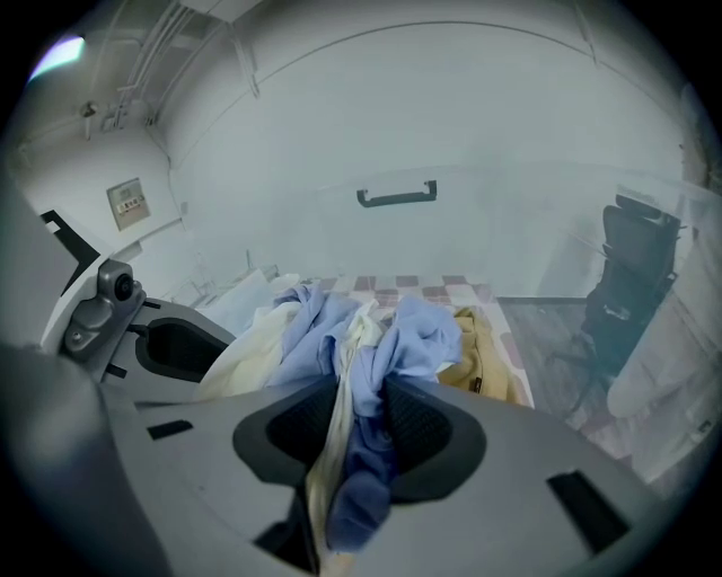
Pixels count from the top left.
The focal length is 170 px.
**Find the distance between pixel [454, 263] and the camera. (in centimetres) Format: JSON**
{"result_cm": 42.6}

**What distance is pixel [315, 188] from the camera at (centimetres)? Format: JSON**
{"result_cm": 39.6}

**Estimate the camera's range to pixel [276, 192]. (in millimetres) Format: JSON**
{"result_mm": 443}

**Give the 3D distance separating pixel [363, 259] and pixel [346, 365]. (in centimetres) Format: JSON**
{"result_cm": 43.8}

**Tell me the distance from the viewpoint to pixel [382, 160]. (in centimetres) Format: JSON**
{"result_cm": 33.4}

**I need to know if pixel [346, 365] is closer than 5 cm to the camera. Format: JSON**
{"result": false}

